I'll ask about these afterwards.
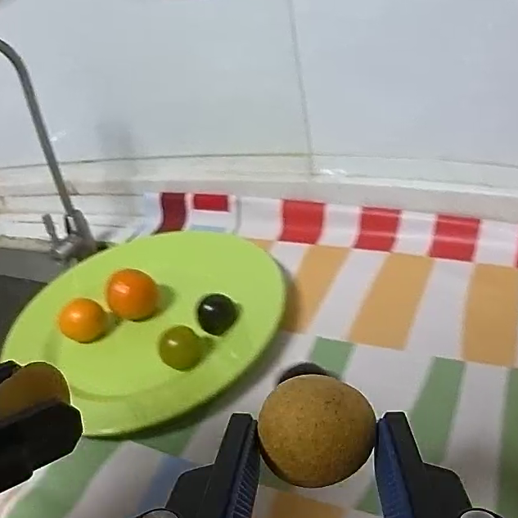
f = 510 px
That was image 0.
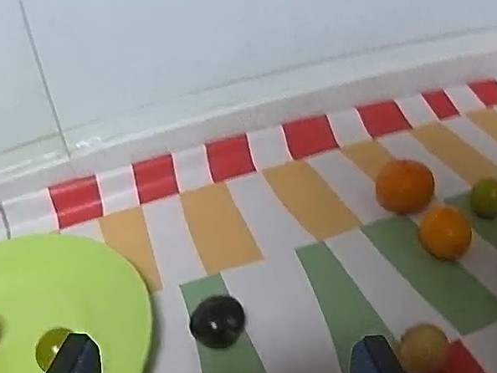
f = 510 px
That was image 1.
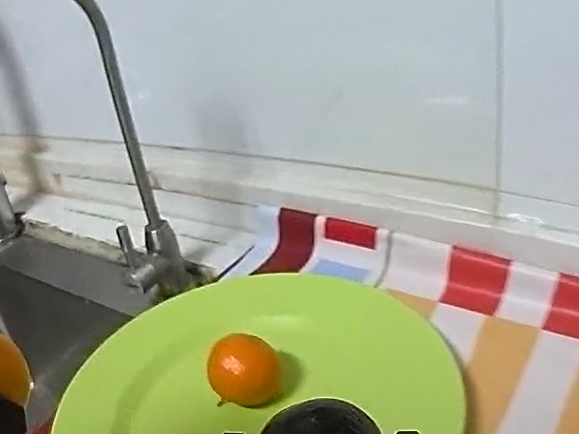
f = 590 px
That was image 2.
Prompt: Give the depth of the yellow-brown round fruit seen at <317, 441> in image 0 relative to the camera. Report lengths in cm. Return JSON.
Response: {"result_cm": 11}

